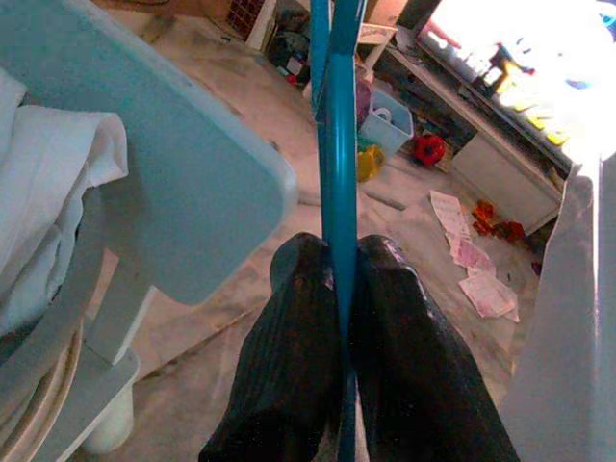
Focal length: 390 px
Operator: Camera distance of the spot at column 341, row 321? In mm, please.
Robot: 75
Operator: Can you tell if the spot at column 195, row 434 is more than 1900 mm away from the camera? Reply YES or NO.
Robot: NO
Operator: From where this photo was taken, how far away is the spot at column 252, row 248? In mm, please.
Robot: 322
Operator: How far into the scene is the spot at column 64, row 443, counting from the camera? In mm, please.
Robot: 416
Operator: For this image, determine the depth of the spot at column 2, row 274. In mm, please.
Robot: 196
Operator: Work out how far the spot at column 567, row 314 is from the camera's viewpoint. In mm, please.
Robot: 201
